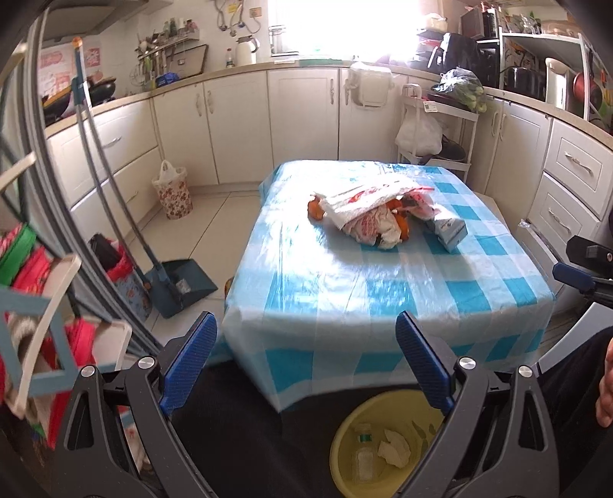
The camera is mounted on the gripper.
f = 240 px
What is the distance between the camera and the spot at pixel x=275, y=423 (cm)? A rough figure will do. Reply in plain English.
The spot at pixel x=275, y=423 lies at roughly 22 cm from the camera.

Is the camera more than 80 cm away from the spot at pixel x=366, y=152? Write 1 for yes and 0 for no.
1

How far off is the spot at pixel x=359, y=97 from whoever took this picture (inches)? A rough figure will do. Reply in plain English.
The camera is separated from the spot at pixel x=359, y=97 by 36 in.

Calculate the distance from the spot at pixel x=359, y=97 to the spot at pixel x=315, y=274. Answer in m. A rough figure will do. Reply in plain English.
Straight-line distance, the spot at pixel x=359, y=97 to the spot at pixel x=315, y=274: 1.01 m.

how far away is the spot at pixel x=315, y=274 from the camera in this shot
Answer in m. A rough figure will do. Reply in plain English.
The range from the camera to the spot at pixel x=315, y=274 is 0.29 m.

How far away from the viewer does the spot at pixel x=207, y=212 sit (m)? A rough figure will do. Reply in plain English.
The camera is separated from the spot at pixel x=207, y=212 by 1.28 m.

